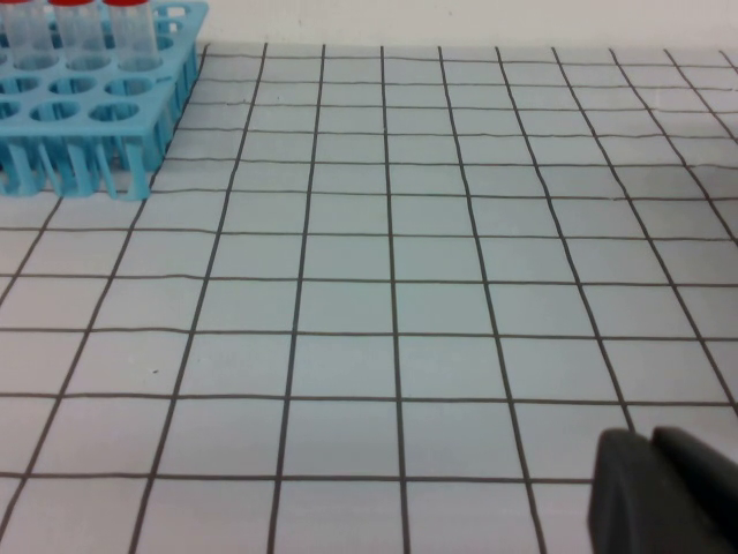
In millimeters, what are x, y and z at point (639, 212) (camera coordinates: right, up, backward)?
(177, 45, -444)

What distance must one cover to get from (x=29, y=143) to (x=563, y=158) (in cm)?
34.2

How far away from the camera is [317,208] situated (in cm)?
43.3

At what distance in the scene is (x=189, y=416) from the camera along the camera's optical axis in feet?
1.022

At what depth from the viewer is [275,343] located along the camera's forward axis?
0.347 metres

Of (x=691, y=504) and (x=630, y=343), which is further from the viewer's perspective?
(x=630, y=343)

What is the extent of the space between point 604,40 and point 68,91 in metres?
0.459

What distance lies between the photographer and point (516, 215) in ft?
1.436

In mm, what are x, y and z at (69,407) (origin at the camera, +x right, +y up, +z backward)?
(-129, -55, -311)

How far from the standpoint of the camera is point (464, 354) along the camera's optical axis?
34.6 cm

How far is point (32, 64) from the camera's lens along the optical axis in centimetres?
42.9

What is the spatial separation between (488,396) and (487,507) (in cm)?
5.8

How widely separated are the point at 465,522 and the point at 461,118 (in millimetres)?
334

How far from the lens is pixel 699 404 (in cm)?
32.8

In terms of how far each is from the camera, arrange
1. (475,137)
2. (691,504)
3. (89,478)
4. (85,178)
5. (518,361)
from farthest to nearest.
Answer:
1. (475,137)
2. (85,178)
3. (518,361)
4. (89,478)
5. (691,504)

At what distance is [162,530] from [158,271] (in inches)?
6.03

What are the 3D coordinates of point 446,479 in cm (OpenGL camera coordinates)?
(3.6, -8.2, -29.3)

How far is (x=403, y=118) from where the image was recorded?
524 millimetres

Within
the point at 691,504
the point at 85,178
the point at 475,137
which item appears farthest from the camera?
the point at 475,137

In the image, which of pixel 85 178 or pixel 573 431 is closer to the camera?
pixel 573 431

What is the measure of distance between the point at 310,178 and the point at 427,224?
86 mm

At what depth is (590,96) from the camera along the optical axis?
56.3cm

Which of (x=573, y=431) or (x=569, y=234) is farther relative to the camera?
(x=569, y=234)
